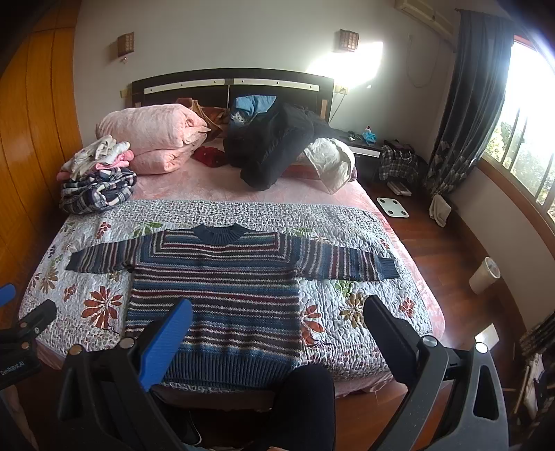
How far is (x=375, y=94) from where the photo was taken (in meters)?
1.685

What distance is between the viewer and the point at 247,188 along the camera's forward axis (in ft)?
3.236

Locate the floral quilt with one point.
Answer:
(87, 278)

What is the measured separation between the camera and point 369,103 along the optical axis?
175.8 cm

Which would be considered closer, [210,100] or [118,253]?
[118,253]

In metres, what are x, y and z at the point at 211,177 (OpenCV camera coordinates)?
(-0.336, -0.301, 1.038)

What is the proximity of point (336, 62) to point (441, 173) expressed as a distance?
167.4cm

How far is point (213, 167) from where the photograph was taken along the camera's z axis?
112.5 cm

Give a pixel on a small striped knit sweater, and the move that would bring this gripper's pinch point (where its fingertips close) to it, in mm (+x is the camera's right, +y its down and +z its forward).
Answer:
(222, 288), offset (-155, 112, 450)

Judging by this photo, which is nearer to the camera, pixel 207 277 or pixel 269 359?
pixel 269 359

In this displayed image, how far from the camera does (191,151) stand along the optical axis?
1.143 metres

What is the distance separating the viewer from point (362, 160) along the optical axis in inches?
75.09

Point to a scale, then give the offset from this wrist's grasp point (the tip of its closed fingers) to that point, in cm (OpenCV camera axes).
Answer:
(392,207), offset (112.6, -31.2, 172.7)

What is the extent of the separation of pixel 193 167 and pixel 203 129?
10.65 inches

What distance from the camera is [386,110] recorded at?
1.808 m

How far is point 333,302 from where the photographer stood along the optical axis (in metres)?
0.584

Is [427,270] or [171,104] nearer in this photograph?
[171,104]

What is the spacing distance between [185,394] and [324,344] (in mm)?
409

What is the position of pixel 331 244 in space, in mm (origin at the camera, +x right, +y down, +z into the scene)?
(200, 30, 774)

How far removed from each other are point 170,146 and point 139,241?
54.6 centimetres
